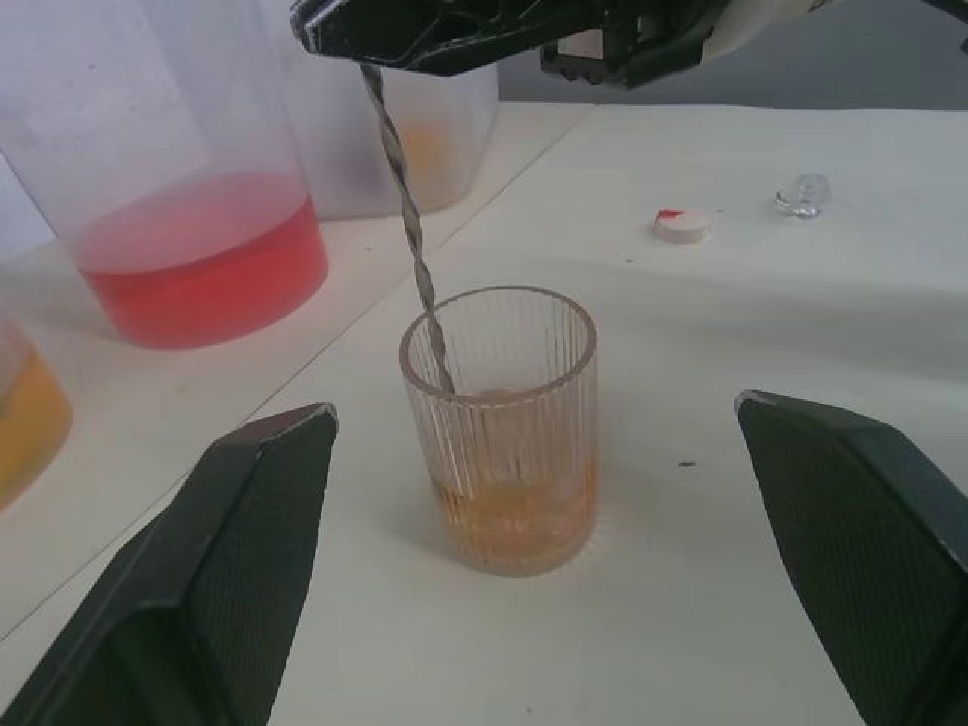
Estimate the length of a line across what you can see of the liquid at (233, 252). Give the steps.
Real size ≈ 14.8 cm
Edges: (99, 298), (316, 225)
Size in pixels = √((316 - 99)² + (298 - 225)²) = 229 px
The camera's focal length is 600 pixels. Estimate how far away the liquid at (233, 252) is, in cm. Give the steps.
Distance = focal length × real size / size in pixels = 600 × 14.8 / 229 = 38.8 cm
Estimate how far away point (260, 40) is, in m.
0.384
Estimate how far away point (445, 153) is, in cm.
48.8
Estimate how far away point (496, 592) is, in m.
0.236
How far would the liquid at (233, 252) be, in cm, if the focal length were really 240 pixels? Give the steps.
Distance = focal length × real size / size in pixels = 240 × 14.8 / 229 = 15.5 cm
